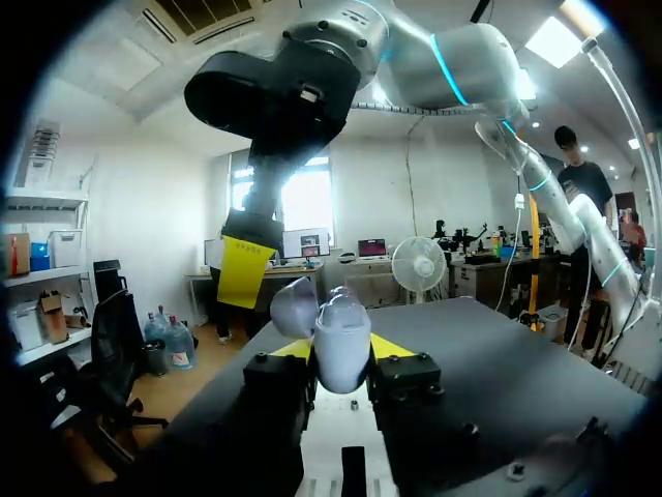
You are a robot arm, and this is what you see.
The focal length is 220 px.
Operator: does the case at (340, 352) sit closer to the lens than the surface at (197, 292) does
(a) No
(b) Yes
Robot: b
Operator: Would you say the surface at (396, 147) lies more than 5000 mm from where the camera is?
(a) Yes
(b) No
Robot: b
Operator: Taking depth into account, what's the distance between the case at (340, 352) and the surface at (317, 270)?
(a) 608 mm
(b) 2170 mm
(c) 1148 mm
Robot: b
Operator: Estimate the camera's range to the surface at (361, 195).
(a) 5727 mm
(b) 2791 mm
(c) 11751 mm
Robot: b
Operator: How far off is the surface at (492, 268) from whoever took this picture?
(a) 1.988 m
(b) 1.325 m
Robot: b
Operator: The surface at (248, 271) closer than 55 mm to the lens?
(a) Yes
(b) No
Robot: b
